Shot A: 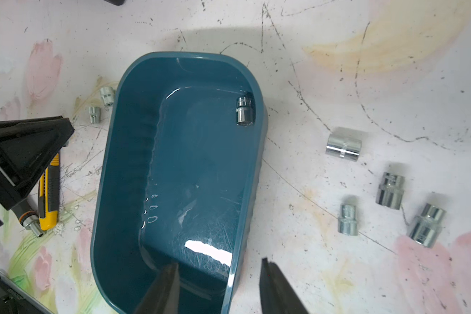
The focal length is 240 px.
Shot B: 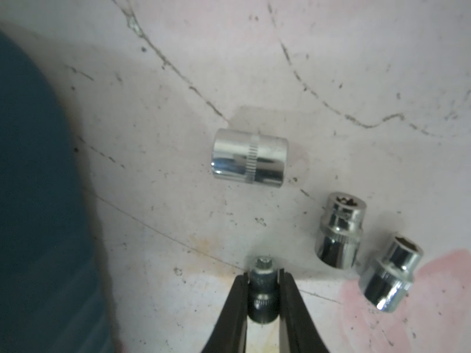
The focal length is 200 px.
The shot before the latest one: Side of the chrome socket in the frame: right.
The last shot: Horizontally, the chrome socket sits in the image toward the right.
